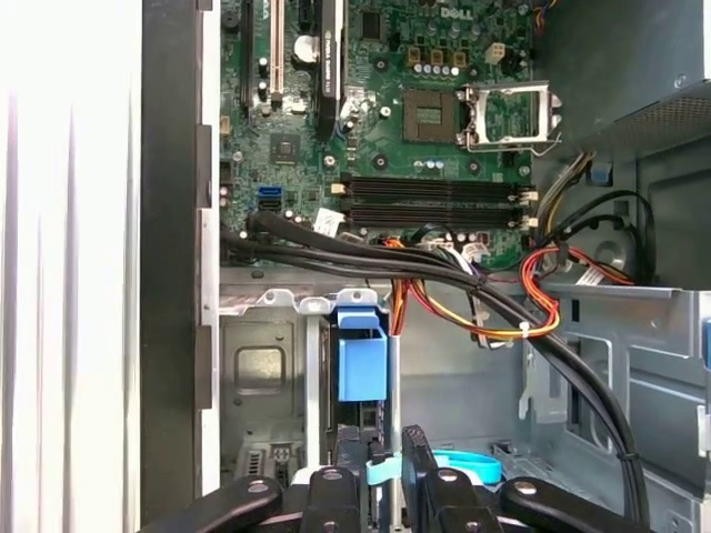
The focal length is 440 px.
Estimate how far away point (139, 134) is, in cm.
15.8
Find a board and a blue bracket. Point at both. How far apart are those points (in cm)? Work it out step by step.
Board: pixel (383, 30), depth ≈ 33.6 cm
Blue bracket: pixel (363, 339), depth ≈ 19.2 cm
Difference in the image plane ≈ 21.6 cm
Depth difference = 33.6 - 19.2 = 14.4 cm
Distance = √(difference in the image plane² + depth difference²) = √(21.6² + 14.4²) = 26.0 cm
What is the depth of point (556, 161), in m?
0.370
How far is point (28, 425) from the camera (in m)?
0.308
